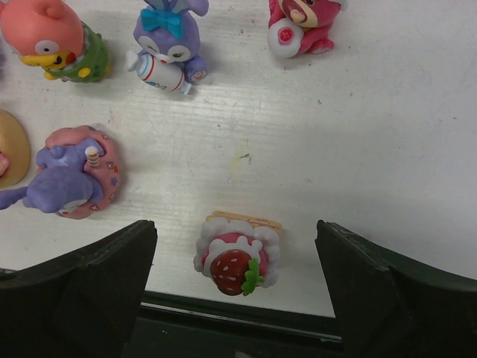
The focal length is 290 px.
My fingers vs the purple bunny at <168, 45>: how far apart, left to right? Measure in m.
Roughly 0.034 metres left.
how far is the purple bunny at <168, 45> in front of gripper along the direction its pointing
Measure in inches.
2.9 inches forward.
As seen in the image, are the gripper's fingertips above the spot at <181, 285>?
Yes.
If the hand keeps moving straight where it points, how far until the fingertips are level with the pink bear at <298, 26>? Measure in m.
About 0.090 metres, forward only.
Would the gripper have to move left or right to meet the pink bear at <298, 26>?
Right, judging by the image.
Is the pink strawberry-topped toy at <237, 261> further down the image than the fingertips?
Yes.
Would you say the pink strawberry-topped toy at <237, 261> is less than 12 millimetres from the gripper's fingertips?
no
